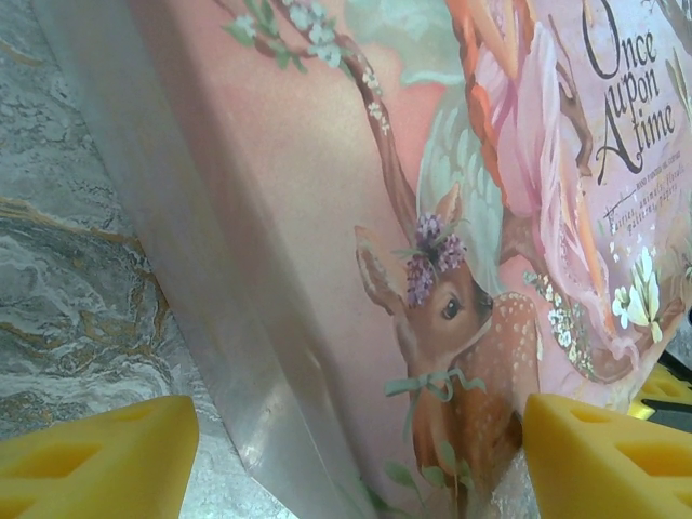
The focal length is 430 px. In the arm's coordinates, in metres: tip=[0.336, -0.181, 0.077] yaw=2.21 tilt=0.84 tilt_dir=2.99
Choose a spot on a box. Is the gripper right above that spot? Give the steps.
Box: at (409, 210)
Where the gripper would land: (357, 419)
Error right in the image ≈ -0.007 m (as if seen from straight overhead; perspective puts the point's pixel right of the landing spot)
Error up in the image ≈ 0.041 m
Image right, in the arm's axes = (cos(yaw), sin(yaw)) = (cos(2.21), sin(2.21)) = (-0.597, 0.803)
Image up, in the arm's axes = (-sin(yaw), cos(yaw)) = (-0.803, -0.597)
Move = error right × image right + error up × image up = -0.007 × (-0.597, 0.803) + 0.041 × (-0.803, -0.597) = (-0.029, -0.030) m
Target = tip + move = (0.336, -0.181) + (-0.029, -0.030) = (0.307, -0.211) m
Length of the move = √((-0.029)² + (-0.030)²) = 0.042 m
Lined up (within 0.02 m)? 0.042 ≥ 0.02, so no
